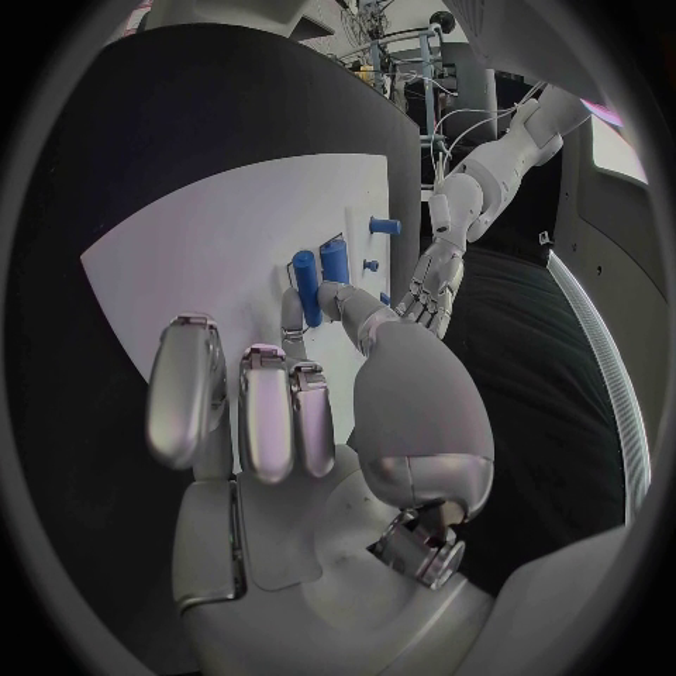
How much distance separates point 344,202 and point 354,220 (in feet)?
0.089

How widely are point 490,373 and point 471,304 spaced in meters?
0.549

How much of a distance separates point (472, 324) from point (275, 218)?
1405mm

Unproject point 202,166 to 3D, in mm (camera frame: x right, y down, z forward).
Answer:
(-80, -83, 80)

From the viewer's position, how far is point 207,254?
99mm

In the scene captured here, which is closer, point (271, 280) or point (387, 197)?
point (271, 280)

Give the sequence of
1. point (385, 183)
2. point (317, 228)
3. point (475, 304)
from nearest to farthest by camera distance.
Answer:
point (317, 228) → point (385, 183) → point (475, 304)

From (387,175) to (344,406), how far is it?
34.7cm

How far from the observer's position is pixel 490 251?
70.65 inches

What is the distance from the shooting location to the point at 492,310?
1175 mm

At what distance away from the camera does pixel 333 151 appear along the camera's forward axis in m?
0.169

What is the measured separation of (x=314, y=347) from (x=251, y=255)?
113mm

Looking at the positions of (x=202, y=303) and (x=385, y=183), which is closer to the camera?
(x=202, y=303)

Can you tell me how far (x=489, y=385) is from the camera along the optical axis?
2.802ft

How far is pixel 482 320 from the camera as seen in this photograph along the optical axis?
1127mm

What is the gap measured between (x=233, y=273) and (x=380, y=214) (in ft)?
0.844

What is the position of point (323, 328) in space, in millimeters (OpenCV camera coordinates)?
(-11, -9, 220)

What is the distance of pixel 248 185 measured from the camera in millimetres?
109

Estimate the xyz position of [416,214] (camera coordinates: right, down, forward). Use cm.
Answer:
(25.7, -30.5, 50.7)

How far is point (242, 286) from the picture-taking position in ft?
0.412

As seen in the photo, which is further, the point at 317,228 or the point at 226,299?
the point at 317,228

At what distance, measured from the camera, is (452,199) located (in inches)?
10.61

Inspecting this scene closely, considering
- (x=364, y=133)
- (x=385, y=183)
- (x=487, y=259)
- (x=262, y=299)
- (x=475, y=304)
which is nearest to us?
(x=262, y=299)
